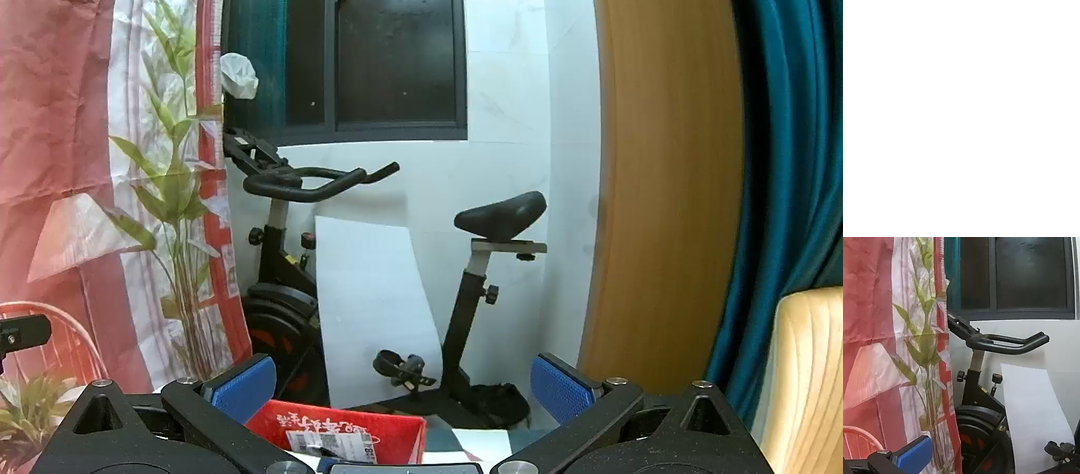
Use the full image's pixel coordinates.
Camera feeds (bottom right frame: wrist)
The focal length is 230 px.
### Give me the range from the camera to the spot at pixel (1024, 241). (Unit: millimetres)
1361

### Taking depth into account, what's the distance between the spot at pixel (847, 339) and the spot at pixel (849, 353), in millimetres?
29

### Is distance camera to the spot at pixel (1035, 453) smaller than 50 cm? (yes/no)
No.

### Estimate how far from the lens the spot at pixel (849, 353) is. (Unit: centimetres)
44.7

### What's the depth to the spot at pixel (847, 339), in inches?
17.4

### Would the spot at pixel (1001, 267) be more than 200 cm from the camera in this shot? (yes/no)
No.

